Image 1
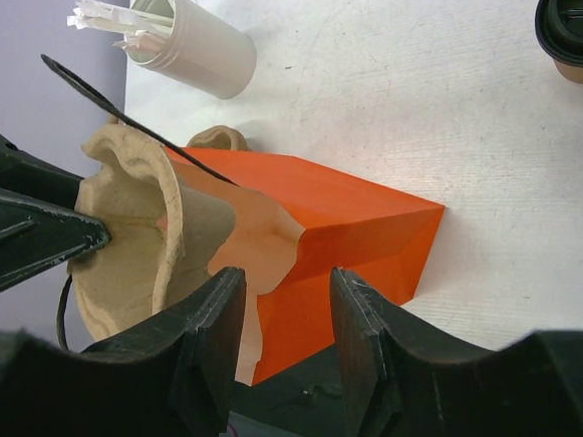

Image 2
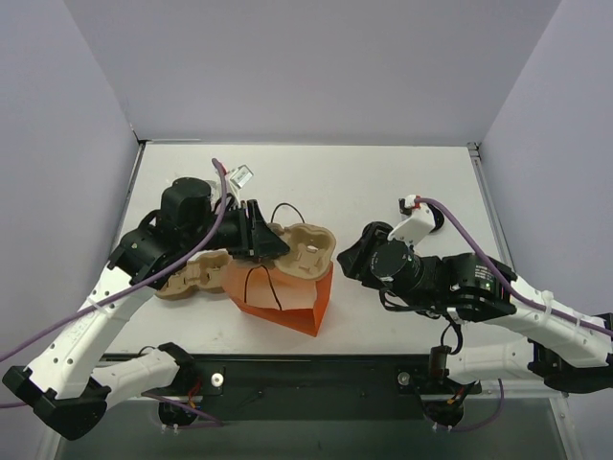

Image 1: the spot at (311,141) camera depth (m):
0.526
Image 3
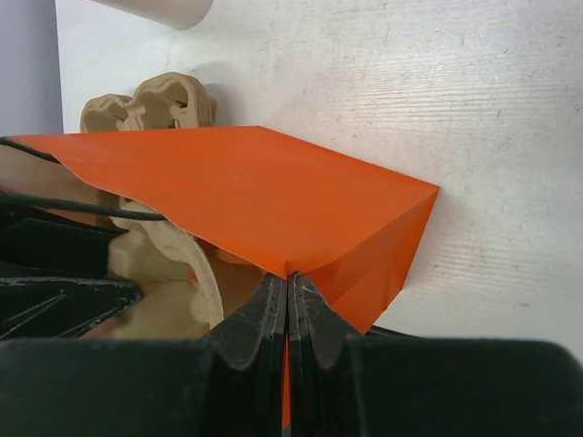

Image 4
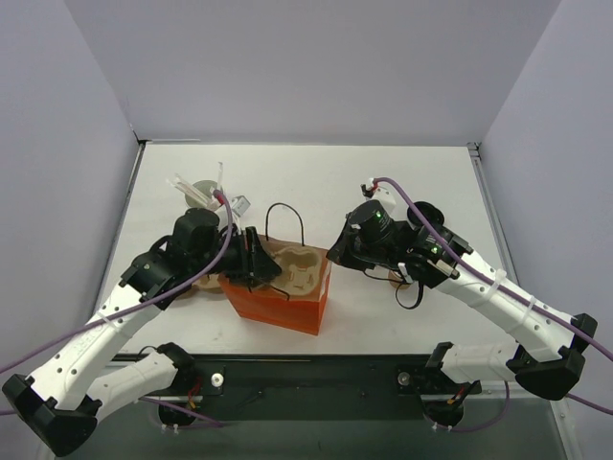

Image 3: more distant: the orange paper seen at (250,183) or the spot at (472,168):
spot at (472,168)
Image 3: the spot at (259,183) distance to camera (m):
0.240
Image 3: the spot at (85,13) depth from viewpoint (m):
0.579
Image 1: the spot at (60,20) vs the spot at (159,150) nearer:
spot at (159,150)
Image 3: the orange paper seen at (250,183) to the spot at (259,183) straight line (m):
0.006
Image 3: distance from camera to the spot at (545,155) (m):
0.317
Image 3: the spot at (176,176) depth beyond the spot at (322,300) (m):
0.109
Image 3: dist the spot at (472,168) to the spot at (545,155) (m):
0.055
